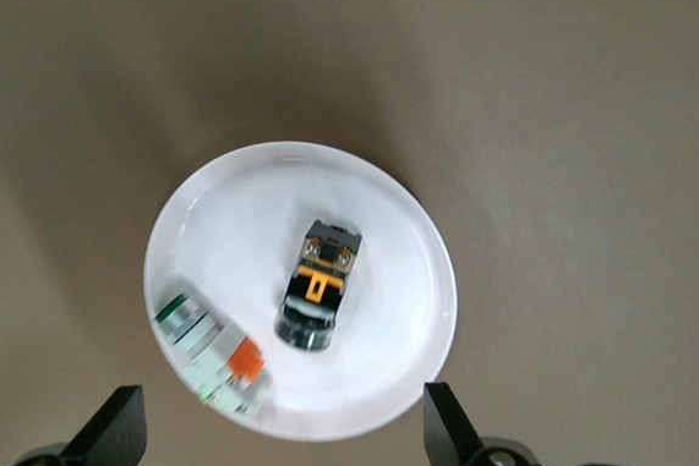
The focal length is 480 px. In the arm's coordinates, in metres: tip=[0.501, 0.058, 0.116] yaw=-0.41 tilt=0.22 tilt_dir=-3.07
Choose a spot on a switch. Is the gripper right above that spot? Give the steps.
Switch: pixel (318, 285)
Where the gripper would land: (324, 299)
Gap right in the image ≈ -0.003 m
Gap up in the image ≈ 0.007 m
Image right, in the arm's axes = (cos(yaw), sin(yaw)) = (cos(-0.41), sin(-0.41)) = (0.917, -0.399)
Image up, in the arm's axes = (-sin(yaw), cos(yaw)) = (0.399, 0.917)
Move = gap right * image right + gap up * image up = -0.003 * (0.917, -0.399) + 0.007 * (0.399, 0.917) = (0.000, 0.008) m
Target = tip + move = (0.501, 0.058) + (0.000, 0.008) = (0.501, 0.066) m
Distance to move = sqrt(0.000^2 + 0.008^2) = 0.008 m
Lined up (within 0.02 m)? 0.008 < 0.02, so yes
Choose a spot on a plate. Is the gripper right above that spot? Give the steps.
Plate: pixel (398, 290)
Where the gripper would land: (324, 299)
Gap right in the image ≈ 0.038 m
Gap up in the image ≈ -0.004 m
Image right, in the arm's axes = (cos(yaw), sin(yaw)) = (cos(-0.41), sin(-0.41)) = (0.917, -0.399)
Image up, in the arm's axes = (-sin(yaw), cos(yaw)) = (0.399, 0.917)
Move = gap right * image right + gap up * image up = 0.038 * (0.917, -0.399) + (-0.004) * (0.399, 0.917) = (0.033, -0.019) m
Target = tip + move = (0.501, 0.058) + (0.033, -0.019) = (0.534, 0.039) m
Distance to move = sqrt(0.033^2 + (-0.019)^2) = 0.038 m
Lined up (within 0.02 m)? 0.038 >= 0.02, so no
